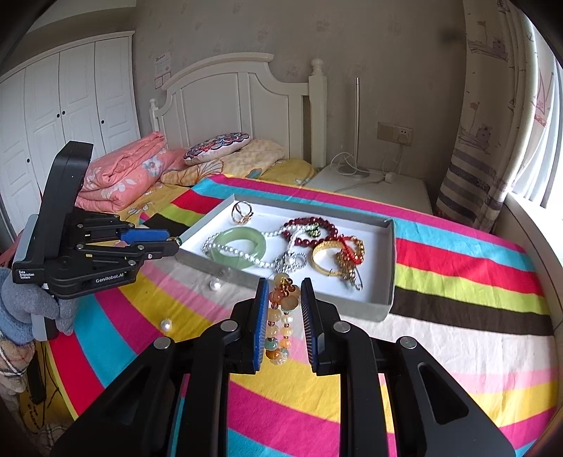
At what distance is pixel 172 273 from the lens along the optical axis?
0.28 m

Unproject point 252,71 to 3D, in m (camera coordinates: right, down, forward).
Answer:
(-0.172, -0.894, 0.950)

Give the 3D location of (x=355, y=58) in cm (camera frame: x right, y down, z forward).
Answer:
(34.0, -82.4, 73.5)

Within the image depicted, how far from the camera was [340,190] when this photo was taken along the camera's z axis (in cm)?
78.9

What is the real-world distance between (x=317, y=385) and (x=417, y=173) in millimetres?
1072

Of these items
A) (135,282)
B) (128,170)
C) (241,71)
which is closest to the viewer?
(135,282)

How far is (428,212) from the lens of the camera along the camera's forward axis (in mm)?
655

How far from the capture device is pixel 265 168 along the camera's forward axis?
3.262 ft

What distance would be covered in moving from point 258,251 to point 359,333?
0.22 m

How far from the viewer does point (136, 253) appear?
0.16 meters

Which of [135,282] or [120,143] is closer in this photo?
[135,282]

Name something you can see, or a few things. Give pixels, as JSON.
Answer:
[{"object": "multicoloured bead bracelet", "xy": [282, 316]}, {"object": "tabletop", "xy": [457, 352]}]

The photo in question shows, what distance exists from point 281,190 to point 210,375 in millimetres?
449

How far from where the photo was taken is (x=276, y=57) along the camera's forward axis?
88.9 cm

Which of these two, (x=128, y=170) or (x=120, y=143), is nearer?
(x=128, y=170)

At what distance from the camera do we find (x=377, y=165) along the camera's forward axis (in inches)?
38.79

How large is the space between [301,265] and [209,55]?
4.982 feet

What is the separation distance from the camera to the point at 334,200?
0.43 m
